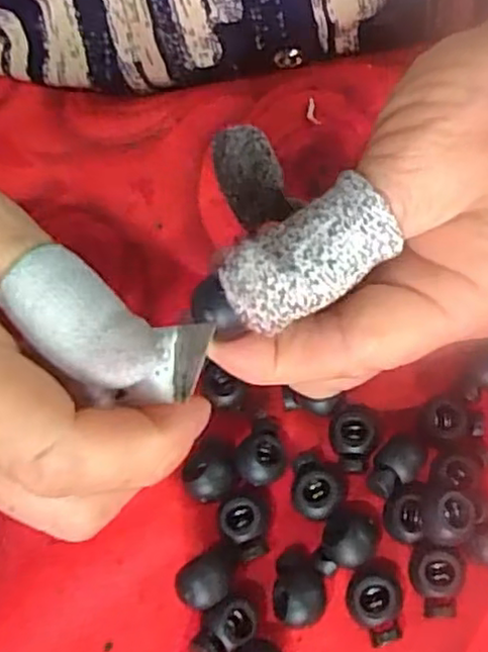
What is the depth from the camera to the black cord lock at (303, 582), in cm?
19.0
